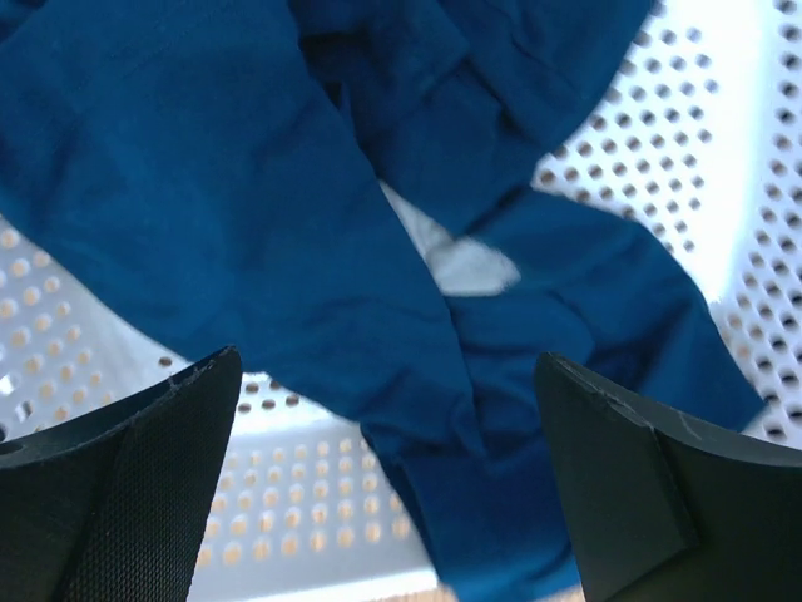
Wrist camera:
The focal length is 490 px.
Relative to the jaws, the side-to-side position of the navy cloth seen at (196, 147) is 6.3 centimetres left.
From the end effector fingertips to the white perforated basket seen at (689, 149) it is 18.5 centimetres.
The along-axis distance from the fingertips to the navy cloth seen at (196, 147) works out to 6.0 centimetres.
